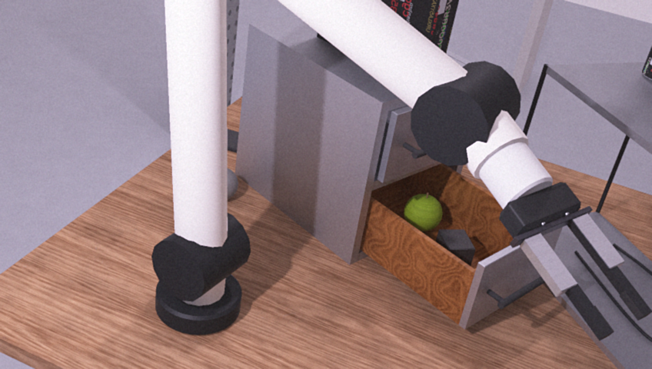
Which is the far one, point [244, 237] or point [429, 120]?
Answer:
point [244, 237]
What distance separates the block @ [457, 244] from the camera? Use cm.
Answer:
roughly 126 cm
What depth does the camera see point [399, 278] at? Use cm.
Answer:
roughly 123 cm
